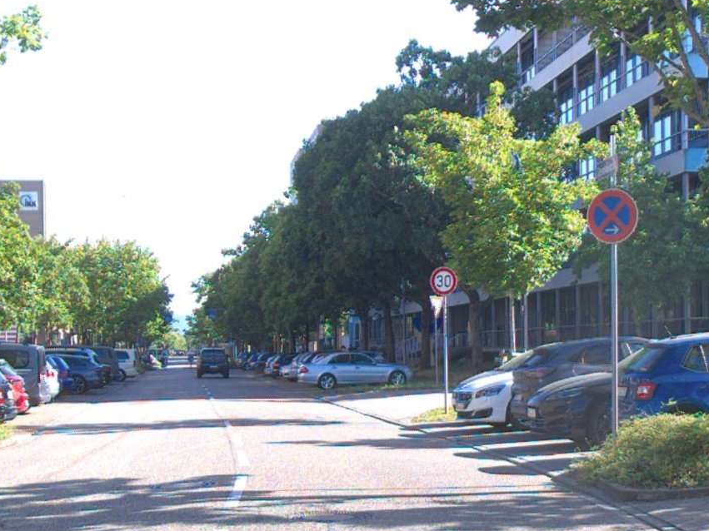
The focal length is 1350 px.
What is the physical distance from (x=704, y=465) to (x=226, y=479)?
5.37 meters

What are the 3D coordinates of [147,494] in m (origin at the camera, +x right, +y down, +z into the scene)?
(-2.17, 2.29, 14.12)

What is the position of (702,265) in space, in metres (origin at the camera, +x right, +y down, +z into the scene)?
(12.03, -0.01, 45.97)

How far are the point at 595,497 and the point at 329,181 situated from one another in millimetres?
37082

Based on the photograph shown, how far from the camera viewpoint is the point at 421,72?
55759 millimetres

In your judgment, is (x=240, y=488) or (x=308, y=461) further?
(x=308, y=461)

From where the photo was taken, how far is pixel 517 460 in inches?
714

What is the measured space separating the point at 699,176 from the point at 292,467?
3228 centimetres

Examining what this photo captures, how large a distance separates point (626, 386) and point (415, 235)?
106 feet

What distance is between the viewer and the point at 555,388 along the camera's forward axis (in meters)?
19.5

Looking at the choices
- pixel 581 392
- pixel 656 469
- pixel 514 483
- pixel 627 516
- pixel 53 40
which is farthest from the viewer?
pixel 53 40

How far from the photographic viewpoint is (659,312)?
5627 centimetres

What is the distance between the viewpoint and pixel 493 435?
914 inches

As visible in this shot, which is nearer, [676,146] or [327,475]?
[327,475]

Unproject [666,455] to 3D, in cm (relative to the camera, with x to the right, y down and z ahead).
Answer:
(328, 190, 1390)

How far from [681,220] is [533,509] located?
118 ft

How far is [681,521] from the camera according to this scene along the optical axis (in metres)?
11.5

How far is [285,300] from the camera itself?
7594 centimetres

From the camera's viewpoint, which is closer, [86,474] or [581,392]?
[86,474]

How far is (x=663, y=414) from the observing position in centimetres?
1639

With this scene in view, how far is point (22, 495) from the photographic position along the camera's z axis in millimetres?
14624

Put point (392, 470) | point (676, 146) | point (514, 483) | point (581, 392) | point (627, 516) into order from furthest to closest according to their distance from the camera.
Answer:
point (676, 146) → point (581, 392) → point (392, 470) → point (514, 483) → point (627, 516)

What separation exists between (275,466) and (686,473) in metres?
5.69
